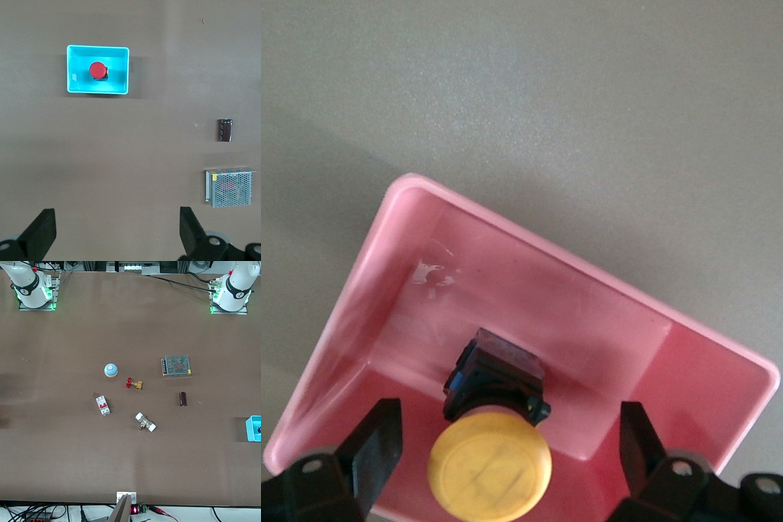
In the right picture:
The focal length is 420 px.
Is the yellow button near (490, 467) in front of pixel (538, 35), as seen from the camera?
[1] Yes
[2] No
[1]
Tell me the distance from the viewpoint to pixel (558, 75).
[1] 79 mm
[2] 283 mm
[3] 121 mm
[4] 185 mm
[4]
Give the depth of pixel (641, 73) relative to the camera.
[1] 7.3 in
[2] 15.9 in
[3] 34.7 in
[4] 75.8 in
[1]
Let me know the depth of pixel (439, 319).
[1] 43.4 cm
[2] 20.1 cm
[2]
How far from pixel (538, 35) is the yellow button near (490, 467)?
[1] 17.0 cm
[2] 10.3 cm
[1]
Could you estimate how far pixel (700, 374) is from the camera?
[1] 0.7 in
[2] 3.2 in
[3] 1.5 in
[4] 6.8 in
[4]
